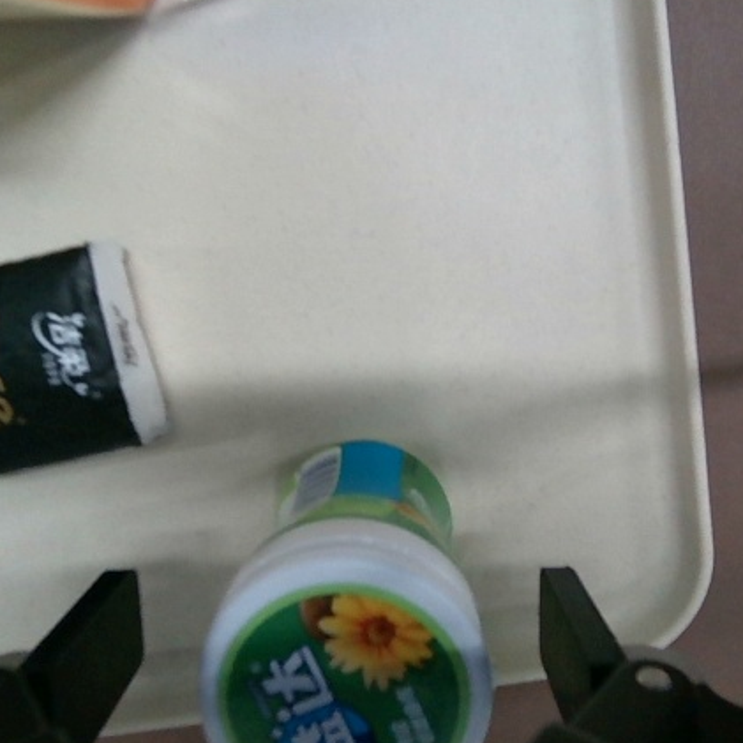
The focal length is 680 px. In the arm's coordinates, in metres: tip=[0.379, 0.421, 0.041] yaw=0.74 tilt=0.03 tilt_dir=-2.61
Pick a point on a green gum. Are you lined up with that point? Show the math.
Green gum: pixel (346, 667)
Where the gripper would land: (346, 575)
Gap right in the picture ≈ 0.003 m
Gap up in the picture ≈ -0.004 m
Picture right, in the arm's axes = (cos(yaw), sin(yaw)) = (cos(0.74), sin(0.74)) = (0.738, 0.674)
Picture up, in the arm's axes = (-sin(yaw), cos(yaw)) = (-0.674, 0.738)
Move = gap right · picture right + gap up · picture up = 0.003 · (0.738, 0.674) + (-0.004) · (-0.674, 0.738) = (0.005, -0.001) m
Target = tip + move = (0.379, 0.421) + (0.005, -0.001) = (0.384, 0.420) m
Length of the move = √(0.005² + (-0.001)²) = 0.005 m
Lined up (within 0.02 m)? 0.005 < 0.02, so yes
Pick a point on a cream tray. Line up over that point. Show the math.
Cream tray: pixel (435, 182)
Where the gripper would land: (346, 575)
Gap right in the picture ≈ 0.023 m
Gap up in the picture ≈ 0.092 m
Picture right, in the arm's axes = (cos(yaw), sin(yaw)) = (cos(0.74), sin(0.74)) = (0.738, 0.674)
Picture up, in the arm's axes = (-sin(yaw), cos(yaw)) = (-0.674, 0.738)
Move = gap right · picture right + gap up · picture up = 0.023 · (0.738, 0.674) + 0.092 · (-0.674, 0.738) = (-0.045, 0.083) m
Target = tip + move = (0.379, 0.421) + (-0.045, 0.083) = (0.334, 0.504) m
Length of the move = √((-0.045)² + 0.083²) = 0.094 m
Lined up before moving (within 0.02 m)? 0.094 ≥ 0.02, so no
